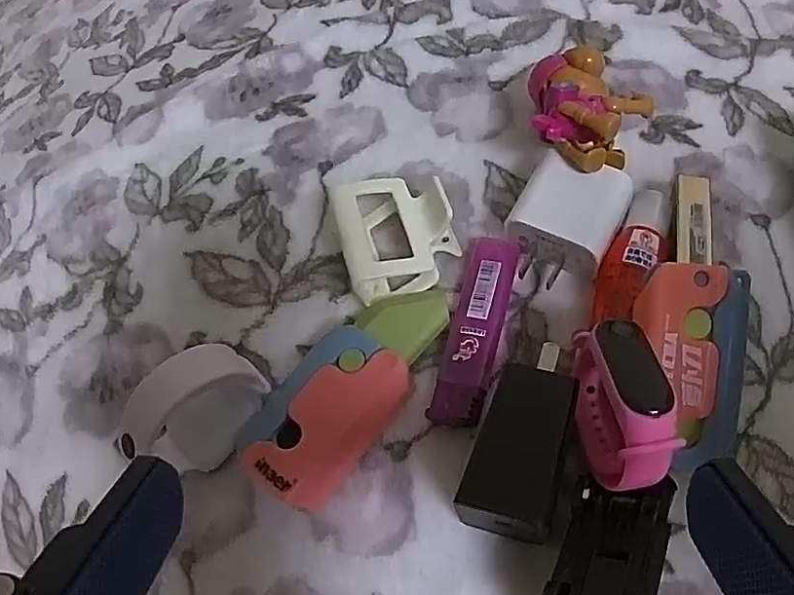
To put the pink watch at 625,406 at the image centre by sliding the object itself, should it move left or right? left
After mirroring the image horizontally, which of the two has the larger x coordinate, the purple tube at 469,362 or the pink watch at 625,406? the purple tube
